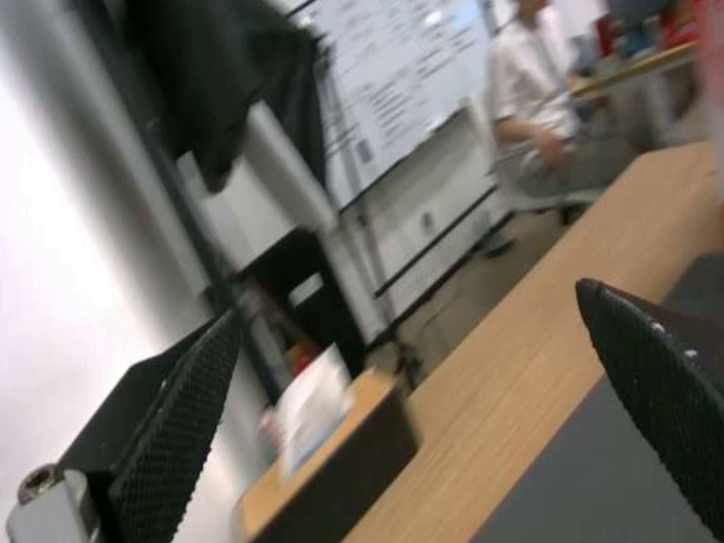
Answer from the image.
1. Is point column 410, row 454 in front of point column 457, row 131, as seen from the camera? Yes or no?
yes
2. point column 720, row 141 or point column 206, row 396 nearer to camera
point column 206, row 396
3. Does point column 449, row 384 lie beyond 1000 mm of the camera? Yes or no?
no
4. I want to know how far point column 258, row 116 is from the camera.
~987 mm
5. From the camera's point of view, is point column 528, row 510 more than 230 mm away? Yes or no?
yes
